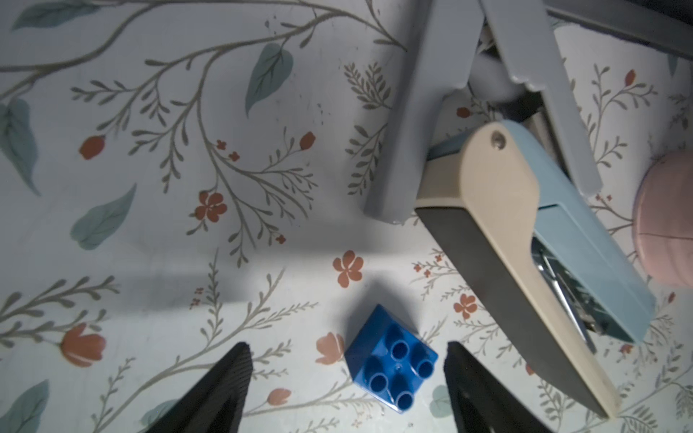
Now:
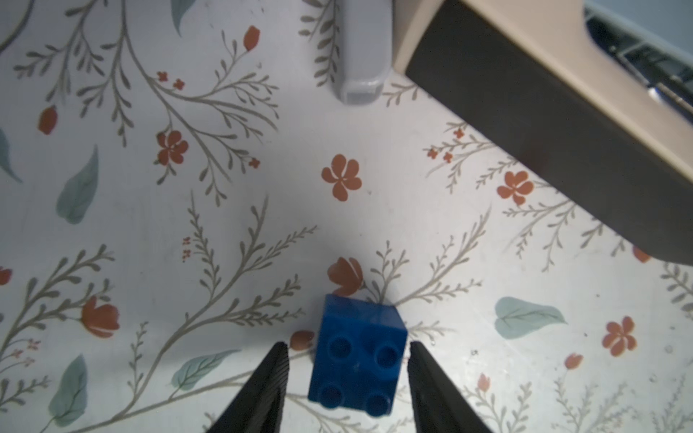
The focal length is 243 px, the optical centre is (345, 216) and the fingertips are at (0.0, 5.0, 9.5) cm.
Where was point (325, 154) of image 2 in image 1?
[339, 247]
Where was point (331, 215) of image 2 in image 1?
[332, 296]
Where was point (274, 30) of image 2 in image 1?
[326, 141]
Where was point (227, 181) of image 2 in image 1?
[253, 248]
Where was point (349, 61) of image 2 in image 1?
[385, 200]
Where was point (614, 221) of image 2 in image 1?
[519, 346]
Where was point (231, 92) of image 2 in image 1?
[278, 177]
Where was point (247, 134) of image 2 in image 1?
[282, 214]
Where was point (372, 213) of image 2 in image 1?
[363, 302]
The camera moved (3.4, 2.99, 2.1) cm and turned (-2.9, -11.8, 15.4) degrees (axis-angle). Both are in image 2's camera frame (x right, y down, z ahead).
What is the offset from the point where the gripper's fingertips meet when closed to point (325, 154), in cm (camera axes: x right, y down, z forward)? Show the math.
Match in image 1: (339, 247)
Lens distortion: small
With the camera's turn undone = (339, 247) rotated by (2.9, 11.8, -15.4) degrees = (396, 229)
Shift in y = 229 - 154 = 75 px
Pixels from centre = 229 - 216 = 13 px
Depth = (focal length × move down - pixels from centre × move ahead) / shift = (243 × 2.99 - 13 × 2.1) / 75 = (726.57 - 27.3) / 75 = 699.27 / 75 = 9.3 cm
Right of the camera ≈ -0.8 cm
Down from the camera ≈ -2.2 cm
From the fingertips = (right, down, depth) - fingertips = (-0.8, -2.2, 9.3) - (0.0, 5.0, 9.5) = (-0.8, -7.2, -0.2) cm
Would the fingertips close on that exact spot? no
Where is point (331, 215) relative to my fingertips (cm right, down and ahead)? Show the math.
Match in image 1: (332, 296)
Lens distortion: small
With the camera's turn undone = (332, 296) rotated by (2.9, 11.8, -15.4) degrees = (402, 278)
Shift in x = 402 - 331 = 71 px
Pixels from centre = 402 - 345 = 57 px
Depth = (focal length × move right - pixels from centre × move ahead) / shift = (243 × 3.4 - 57 × 2.1) / 71 = (826.2 - 119.7) / 71 = 706.5 / 71 = 10.0 cm
Right of the camera = (x - centre x) × depth / focal length = (331 - 345) × 10.0 / 243 = -0.6 cm
Down from the camera = (y - centre y) × depth / focal length = (215 - 216) × 10.0 / 243 = 0.0 cm
From the fingertips = (right, down, depth) - fingertips = (-0.6, 0.0, 10.0) - (0.0, 5.0, 9.5) = (-0.6, -5.0, 0.5) cm
Would the fingertips close on that exact spot? no
